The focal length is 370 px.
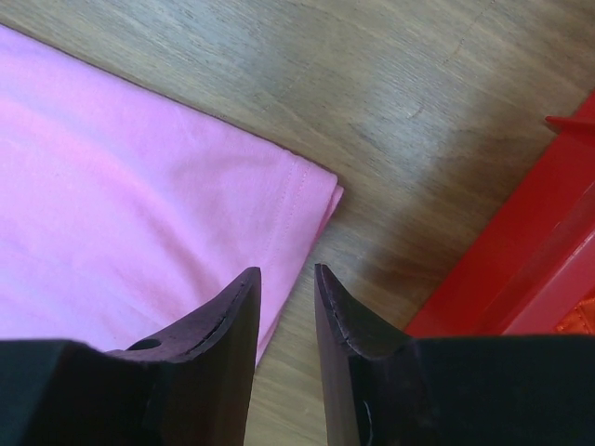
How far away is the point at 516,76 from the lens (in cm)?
15.6

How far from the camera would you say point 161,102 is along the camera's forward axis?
0.553 feet

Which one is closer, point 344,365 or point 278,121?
point 344,365

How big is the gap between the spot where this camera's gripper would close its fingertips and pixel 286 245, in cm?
3.7

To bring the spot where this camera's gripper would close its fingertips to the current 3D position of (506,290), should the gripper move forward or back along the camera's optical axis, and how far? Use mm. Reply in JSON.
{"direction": "back", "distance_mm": 32}

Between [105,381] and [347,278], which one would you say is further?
[347,278]

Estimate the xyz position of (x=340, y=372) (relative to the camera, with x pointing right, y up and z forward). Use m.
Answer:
(0.007, -0.024, 0.060)

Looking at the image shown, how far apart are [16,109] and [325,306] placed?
7.14 inches

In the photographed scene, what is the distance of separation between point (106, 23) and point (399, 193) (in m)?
0.15

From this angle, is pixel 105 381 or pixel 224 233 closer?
pixel 105 381

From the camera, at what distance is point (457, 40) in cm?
15.3

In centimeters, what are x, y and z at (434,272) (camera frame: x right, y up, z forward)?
(6.9, -2.4, 18.8)

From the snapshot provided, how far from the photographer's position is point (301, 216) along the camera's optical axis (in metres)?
0.17

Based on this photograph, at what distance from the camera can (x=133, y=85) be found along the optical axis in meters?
0.17

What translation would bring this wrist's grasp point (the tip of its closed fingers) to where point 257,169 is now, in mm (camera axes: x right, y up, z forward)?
(-14, 46, 23)

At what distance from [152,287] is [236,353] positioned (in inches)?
5.11

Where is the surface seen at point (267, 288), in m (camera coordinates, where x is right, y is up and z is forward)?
(-0.017, -0.033, 0.194)

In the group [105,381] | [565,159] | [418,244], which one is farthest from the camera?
[418,244]

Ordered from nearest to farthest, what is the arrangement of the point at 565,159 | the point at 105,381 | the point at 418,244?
the point at 105,381
the point at 565,159
the point at 418,244

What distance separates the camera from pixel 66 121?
176 mm

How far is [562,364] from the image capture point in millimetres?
32

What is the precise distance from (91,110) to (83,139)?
1.6 cm

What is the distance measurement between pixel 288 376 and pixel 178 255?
0.10 m

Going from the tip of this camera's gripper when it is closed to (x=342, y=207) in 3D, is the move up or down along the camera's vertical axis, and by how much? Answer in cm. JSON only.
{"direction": "up", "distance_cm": 2.8}

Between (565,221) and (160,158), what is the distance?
165 millimetres

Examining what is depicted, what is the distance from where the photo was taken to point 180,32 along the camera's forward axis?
16.0 cm

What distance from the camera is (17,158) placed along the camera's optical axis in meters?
0.18
